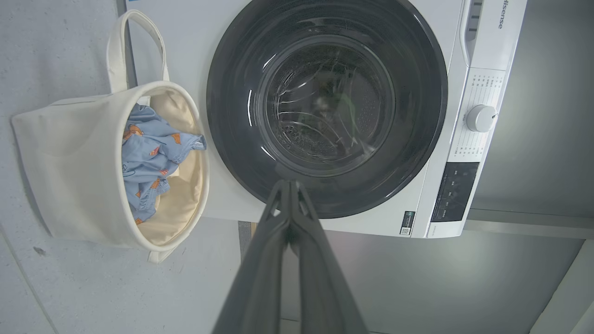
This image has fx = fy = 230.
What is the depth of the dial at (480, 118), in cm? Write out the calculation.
Real size ≈ 4.9 cm
Edges: (479, 132), (483, 105)
Size in pixels = √((483 - 479)² + (132 - 105)²) = 27 px
Distance = focal length × real size / size in pixels = 230 × 4.9 / 27 = 41.7 cm
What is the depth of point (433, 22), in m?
0.38
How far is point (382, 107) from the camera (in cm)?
48.0
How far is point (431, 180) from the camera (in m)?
0.47
